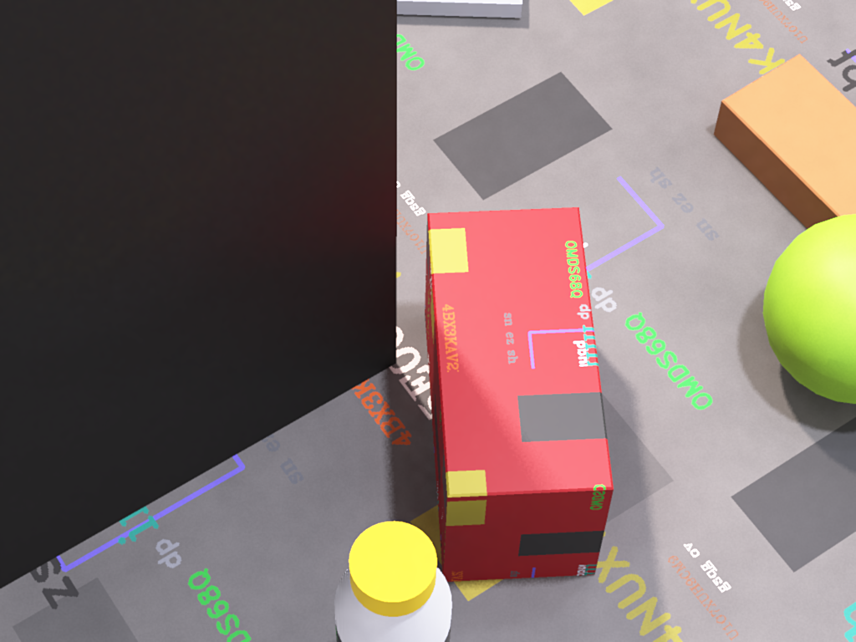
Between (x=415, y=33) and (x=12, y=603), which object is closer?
(x=12, y=603)

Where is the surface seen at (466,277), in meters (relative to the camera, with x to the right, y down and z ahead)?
(0.015, -0.017, 0.754)

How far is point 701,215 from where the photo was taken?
86.8 cm

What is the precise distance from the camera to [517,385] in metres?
0.73

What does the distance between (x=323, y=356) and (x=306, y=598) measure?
98 millimetres

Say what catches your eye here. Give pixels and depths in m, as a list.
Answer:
- bottle (393, 588): 0.643 m

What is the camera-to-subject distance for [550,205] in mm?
870

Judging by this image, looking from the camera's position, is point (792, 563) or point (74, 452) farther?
point (792, 563)

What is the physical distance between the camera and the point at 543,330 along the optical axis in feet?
2.43

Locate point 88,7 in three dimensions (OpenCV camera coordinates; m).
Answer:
(-0.096, -0.089, 0.538)

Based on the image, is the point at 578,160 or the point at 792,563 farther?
the point at 578,160

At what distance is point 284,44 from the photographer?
605 millimetres

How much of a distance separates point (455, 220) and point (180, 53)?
0.699ft

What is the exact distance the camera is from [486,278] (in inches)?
29.69

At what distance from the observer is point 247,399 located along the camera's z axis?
0.77 meters

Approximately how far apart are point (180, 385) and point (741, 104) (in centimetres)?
30.2

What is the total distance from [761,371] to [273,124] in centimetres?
28.8

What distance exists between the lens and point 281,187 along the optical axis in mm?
667
